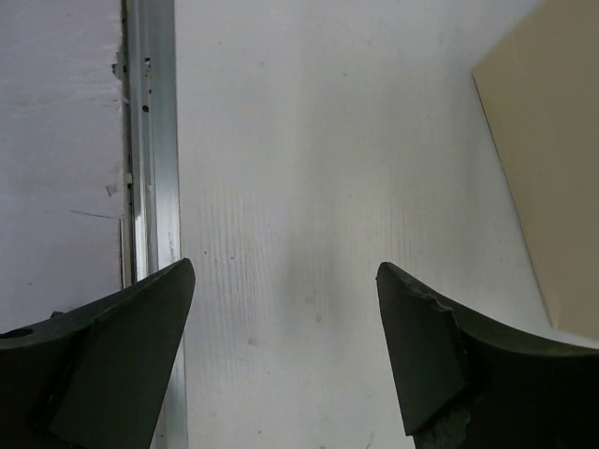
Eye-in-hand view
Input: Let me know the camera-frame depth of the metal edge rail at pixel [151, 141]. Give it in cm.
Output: 29.1cm.
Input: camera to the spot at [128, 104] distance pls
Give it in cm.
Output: 29.1cm.
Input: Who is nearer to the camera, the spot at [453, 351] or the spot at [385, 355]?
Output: The spot at [453, 351].
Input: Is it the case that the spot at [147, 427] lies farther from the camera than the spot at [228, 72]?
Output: Nope.
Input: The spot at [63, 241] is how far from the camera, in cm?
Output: 28.7cm.
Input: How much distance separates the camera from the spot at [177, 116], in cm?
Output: 28.9cm.
